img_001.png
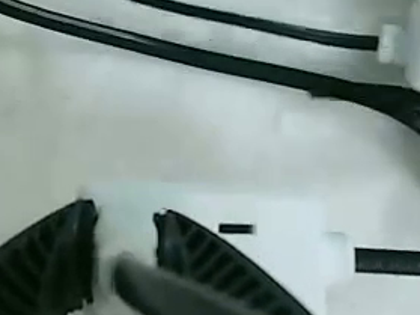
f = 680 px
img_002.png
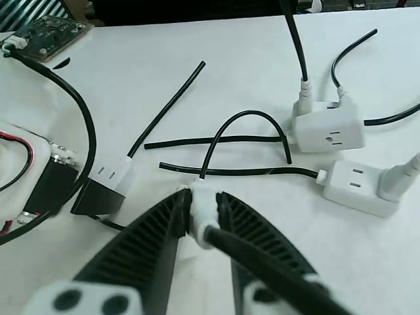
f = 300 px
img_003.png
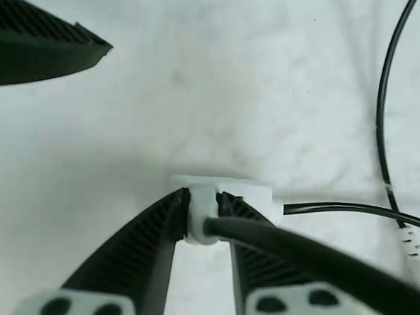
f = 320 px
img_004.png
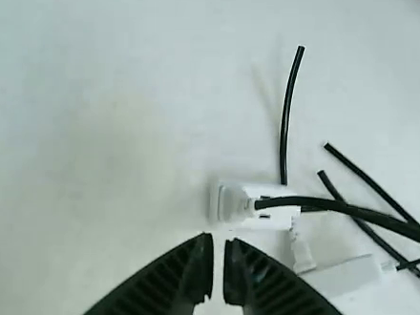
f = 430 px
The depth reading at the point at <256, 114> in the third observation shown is 6 inches.
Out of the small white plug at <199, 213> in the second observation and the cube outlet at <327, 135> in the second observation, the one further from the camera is the cube outlet.
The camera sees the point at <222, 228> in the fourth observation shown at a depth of 10 inches.
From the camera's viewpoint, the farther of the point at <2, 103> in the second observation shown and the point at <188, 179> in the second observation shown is the point at <2, 103> in the second observation shown.
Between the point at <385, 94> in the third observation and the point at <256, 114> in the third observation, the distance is 3 inches.
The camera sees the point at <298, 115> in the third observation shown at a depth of 7 inches.
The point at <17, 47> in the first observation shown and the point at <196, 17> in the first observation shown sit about 2 inches from each other.
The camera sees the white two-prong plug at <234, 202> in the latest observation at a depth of 10 inches.
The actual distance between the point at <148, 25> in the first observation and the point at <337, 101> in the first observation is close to 2 inches.
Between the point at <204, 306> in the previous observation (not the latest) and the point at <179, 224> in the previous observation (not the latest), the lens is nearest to the point at <179, 224> in the previous observation (not the latest).
